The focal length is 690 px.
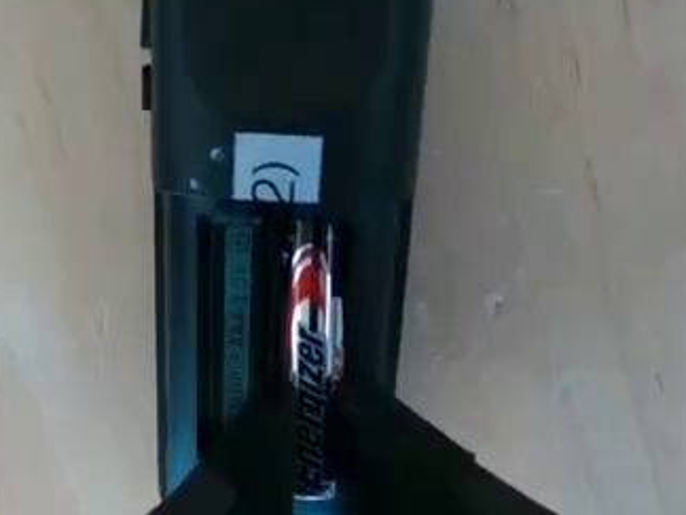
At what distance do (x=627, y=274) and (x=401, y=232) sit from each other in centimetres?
3.5

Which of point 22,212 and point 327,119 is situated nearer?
point 327,119

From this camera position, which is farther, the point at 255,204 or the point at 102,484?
the point at 102,484

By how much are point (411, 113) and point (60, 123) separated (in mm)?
57

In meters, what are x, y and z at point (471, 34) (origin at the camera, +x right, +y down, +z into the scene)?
(0.018, -0.031, 0.102)

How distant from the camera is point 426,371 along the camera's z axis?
11.4 centimetres

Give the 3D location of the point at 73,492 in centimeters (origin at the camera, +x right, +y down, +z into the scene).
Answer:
(-5.1, 4.5, 12.4)

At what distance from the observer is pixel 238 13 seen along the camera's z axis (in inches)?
3.44

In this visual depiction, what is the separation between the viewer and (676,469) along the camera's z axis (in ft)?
0.374

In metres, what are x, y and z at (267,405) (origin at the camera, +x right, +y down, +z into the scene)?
(-0.010, 0.019, 0.088)

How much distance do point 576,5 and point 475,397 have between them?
0.195ft

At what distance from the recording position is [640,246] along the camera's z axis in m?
0.107

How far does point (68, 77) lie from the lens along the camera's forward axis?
108mm

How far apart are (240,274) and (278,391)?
0.017m

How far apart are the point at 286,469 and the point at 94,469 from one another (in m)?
0.068

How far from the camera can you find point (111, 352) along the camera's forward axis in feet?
0.385

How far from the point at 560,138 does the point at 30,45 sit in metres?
0.083

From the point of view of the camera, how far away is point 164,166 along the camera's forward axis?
94mm

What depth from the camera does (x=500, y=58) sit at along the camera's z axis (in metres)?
0.103

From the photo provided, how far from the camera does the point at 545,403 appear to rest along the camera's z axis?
113 millimetres
